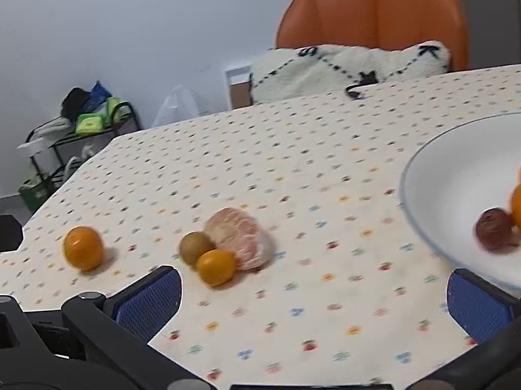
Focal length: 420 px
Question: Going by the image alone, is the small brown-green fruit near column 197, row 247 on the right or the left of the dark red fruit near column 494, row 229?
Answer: left

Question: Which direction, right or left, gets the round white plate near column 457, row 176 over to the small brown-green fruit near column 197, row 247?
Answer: left

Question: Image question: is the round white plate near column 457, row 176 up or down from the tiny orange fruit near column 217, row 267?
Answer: up

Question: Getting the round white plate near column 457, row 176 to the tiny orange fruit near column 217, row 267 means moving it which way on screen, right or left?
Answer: left

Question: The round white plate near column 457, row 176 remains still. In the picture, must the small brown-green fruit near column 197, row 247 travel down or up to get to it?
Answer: up

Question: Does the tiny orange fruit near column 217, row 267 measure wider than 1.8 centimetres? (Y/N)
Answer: Y

